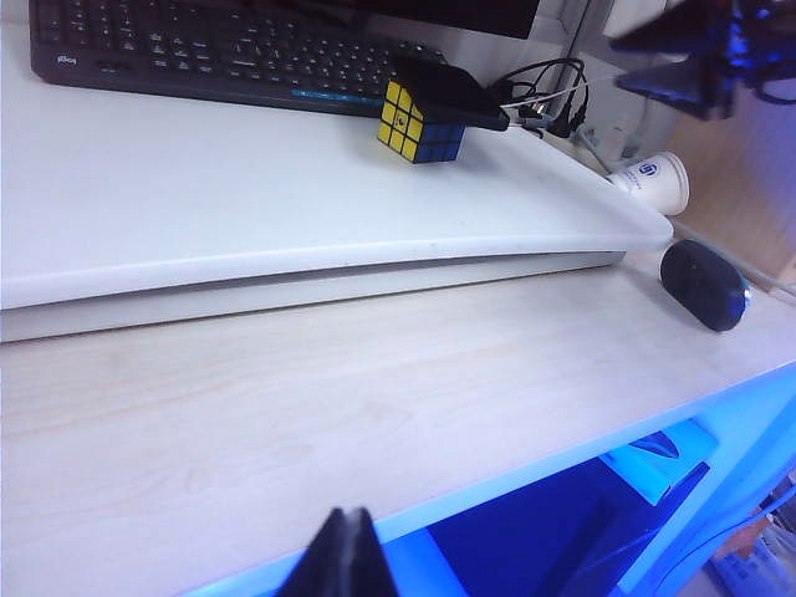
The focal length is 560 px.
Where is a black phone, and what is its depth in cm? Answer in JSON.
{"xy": [450, 90], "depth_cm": 51.9}
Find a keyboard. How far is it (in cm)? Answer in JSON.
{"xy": [198, 51], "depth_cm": 51.2}
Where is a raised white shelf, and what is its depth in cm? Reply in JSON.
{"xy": [248, 210], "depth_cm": 37.2}
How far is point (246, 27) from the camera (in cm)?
56.1
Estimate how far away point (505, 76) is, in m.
0.907
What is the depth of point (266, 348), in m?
0.354
